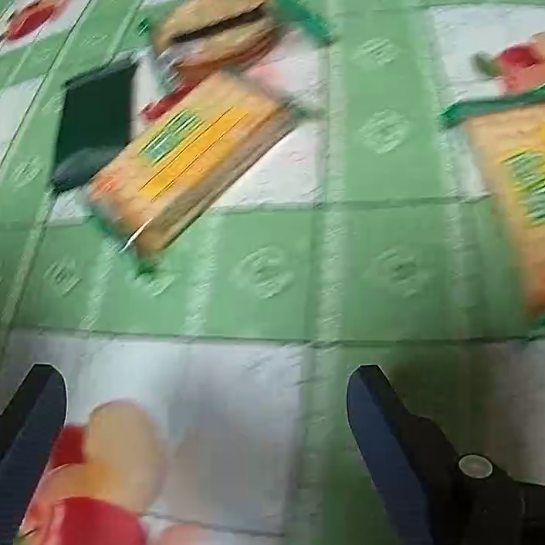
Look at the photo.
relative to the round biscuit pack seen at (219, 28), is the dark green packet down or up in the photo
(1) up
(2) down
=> 2
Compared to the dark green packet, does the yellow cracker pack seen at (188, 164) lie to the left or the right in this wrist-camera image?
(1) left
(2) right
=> 2
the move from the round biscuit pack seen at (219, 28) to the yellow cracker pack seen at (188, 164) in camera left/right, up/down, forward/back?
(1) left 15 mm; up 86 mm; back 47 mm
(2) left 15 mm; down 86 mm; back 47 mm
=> 2
